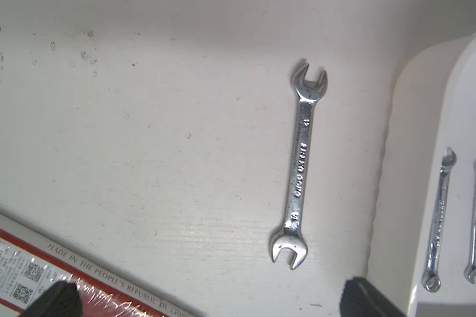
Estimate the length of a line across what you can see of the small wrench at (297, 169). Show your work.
Real size ~ 12.3 cm
Opposite edges: (288, 248), (308, 82)
Size in pixels = sqrt((308 - 288)**2 + (248 - 82)**2) = 167 px
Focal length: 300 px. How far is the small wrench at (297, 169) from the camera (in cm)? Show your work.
Distance = focal length * real size / size in pixels = 300 * 12.3 / 167 = 22.1 cm
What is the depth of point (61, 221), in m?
0.231
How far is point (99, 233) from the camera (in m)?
0.234
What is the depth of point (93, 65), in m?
0.219
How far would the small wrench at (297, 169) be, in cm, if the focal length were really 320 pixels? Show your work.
Distance = focal length * real size / size in pixels = 320 * 12.3 / 167 = 23.6 cm
